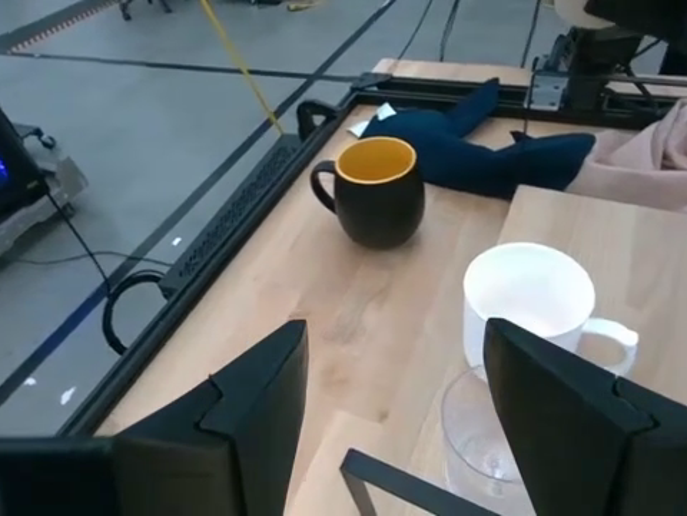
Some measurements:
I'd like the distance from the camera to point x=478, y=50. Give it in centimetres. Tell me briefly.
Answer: The camera is separated from point x=478, y=50 by 295.2 centimetres.
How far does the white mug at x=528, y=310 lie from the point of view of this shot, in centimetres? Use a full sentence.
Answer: The camera is separated from the white mug at x=528, y=310 by 32.1 centimetres.
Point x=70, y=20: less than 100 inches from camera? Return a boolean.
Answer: False
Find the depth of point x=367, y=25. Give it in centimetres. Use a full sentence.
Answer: In this image, the depth of point x=367, y=25 is roughly 355.5 centimetres.
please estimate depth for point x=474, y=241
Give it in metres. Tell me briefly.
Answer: Measured from the camera, point x=474, y=241 is 0.556 metres away.
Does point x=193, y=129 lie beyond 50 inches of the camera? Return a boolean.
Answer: True
